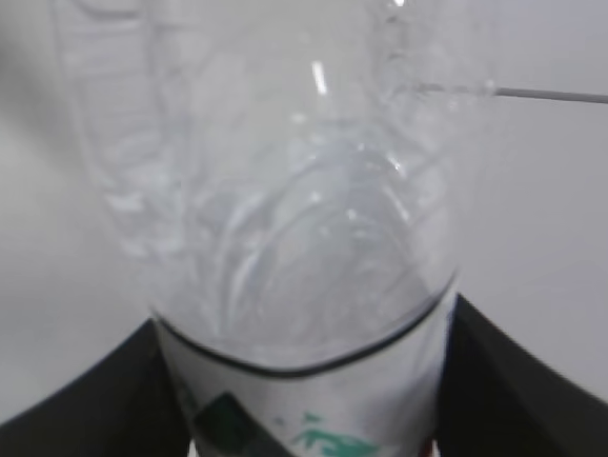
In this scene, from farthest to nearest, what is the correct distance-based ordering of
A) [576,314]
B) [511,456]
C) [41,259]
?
1. [576,314]
2. [41,259]
3. [511,456]

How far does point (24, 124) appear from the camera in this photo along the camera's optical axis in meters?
0.211

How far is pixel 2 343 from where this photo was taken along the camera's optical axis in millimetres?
221

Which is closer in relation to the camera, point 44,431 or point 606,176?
point 44,431

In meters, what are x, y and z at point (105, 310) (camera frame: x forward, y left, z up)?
(0.265, 0.099, -0.041)

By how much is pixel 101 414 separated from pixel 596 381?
14.88 inches

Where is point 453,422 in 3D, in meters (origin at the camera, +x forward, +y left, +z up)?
(0.095, -0.027, -0.035)

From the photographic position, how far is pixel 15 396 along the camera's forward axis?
0.757ft

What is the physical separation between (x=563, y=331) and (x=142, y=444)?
36.5 centimetres

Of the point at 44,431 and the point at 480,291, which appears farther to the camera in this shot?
the point at 480,291

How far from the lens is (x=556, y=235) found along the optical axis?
1.278ft

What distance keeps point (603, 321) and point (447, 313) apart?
0.327 m

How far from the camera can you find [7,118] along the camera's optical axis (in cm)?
20.5

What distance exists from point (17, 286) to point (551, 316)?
1.115ft

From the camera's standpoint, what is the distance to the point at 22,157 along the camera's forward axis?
213 millimetres

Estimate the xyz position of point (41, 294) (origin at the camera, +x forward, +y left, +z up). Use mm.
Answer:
(232, 115, -29)

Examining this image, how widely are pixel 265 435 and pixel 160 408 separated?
20 millimetres

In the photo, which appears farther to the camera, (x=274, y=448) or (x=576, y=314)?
(x=576, y=314)

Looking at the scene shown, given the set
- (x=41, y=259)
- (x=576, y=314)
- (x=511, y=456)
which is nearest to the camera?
(x=511, y=456)

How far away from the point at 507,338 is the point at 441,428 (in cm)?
2.4

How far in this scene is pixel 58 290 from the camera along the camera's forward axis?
239 mm

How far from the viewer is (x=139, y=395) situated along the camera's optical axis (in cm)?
7.7

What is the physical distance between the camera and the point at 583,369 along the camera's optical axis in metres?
0.366
